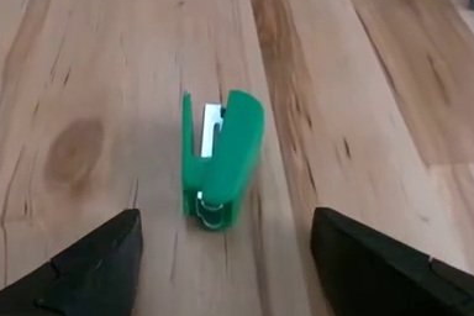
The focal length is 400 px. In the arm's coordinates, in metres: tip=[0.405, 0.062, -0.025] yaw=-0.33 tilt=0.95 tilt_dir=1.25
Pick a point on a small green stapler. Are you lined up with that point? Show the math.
Small green stapler: pixel (221, 156)
Where the gripper would land, going straight down: (233, 223)
Error right in the picture ≈ -0.004 m
Error up in the picture ≈ 0.012 m
Picture right, in the arm's axes = (cos(yaw), sin(yaw)) = (cos(-0.33), sin(-0.33)) = (0.946, -0.324)
Picture up, in the arm's axes = (-sin(yaw), cos(yaw)) = (0.324, 0.946)
Move = error right × picture right + error up × picture up = -0.004 × (0.946, -0.324) + 0.012 × (0.324, 0.946) = (0.000, 0.013) m
New position = tip + move = (0.405, 0.062) + (0.000, 0.013) = (0.405, 0.075) m
Distance to move = √(0.000² + 0.013²) = 0.013 m
Lined up (within 0.02 m)? 0.013 < 0.02, so yes
